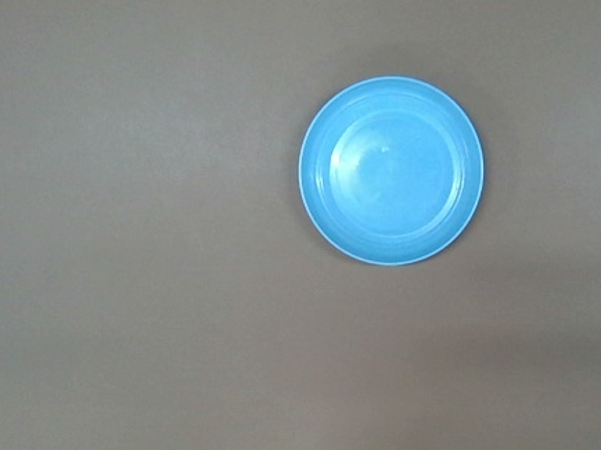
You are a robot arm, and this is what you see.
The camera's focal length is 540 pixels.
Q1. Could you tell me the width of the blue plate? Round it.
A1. 20 cm

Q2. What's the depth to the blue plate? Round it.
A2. 59 cm

